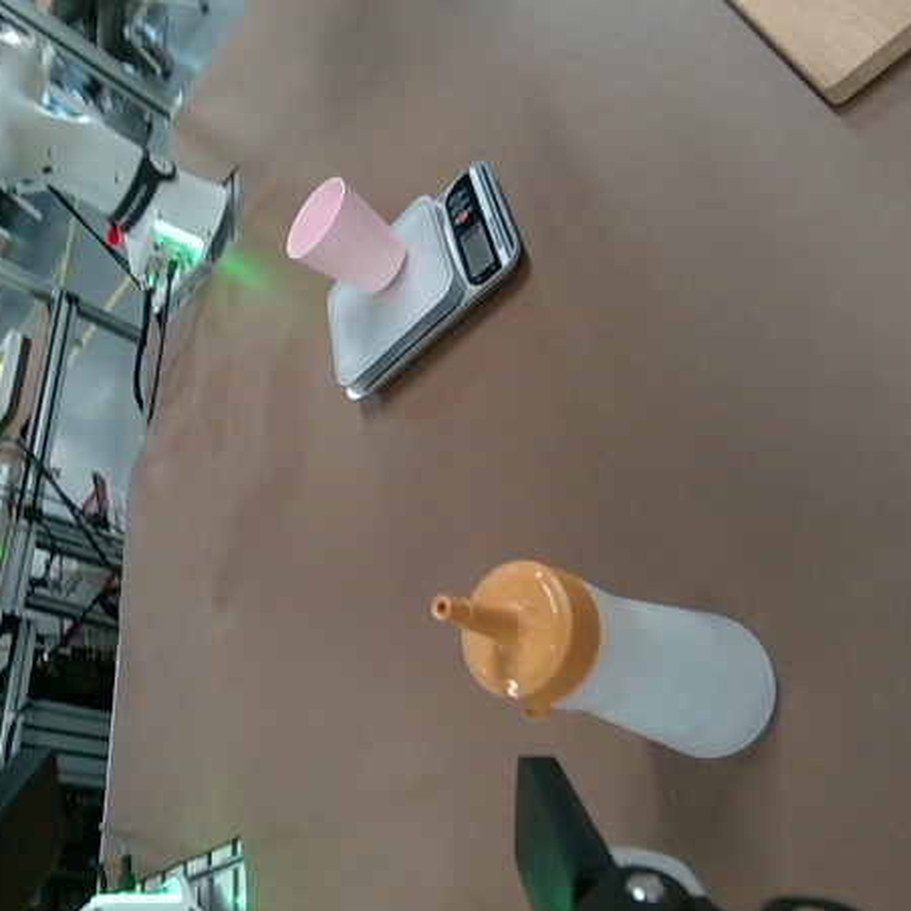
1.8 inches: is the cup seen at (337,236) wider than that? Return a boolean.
True

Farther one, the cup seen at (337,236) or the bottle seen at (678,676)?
cup

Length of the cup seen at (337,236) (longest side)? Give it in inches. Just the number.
4.1

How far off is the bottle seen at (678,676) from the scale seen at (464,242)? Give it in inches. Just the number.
17.2

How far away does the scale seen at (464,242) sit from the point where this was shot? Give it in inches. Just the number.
25.8

